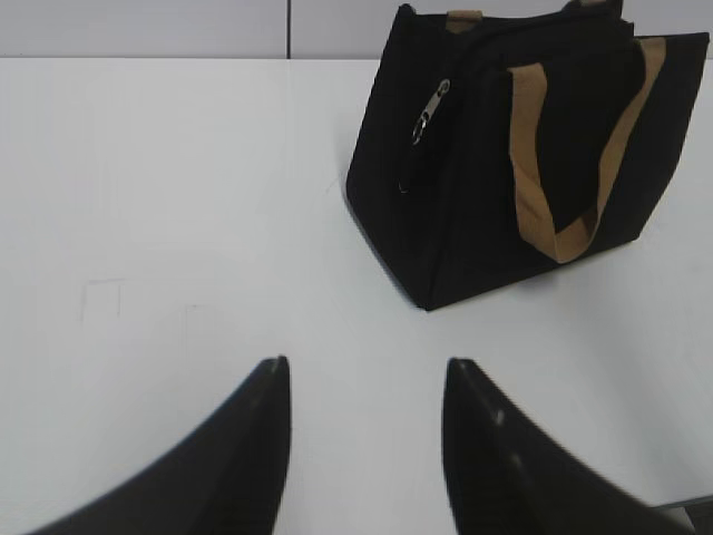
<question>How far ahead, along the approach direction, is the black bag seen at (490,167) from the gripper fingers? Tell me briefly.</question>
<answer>I'd say 23.5 cm.</answer>
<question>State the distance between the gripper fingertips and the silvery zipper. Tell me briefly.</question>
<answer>approx 26.0 cm</answer>
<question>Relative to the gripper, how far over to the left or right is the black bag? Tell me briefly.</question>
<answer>Maybe 7.8 cm right.</answer>
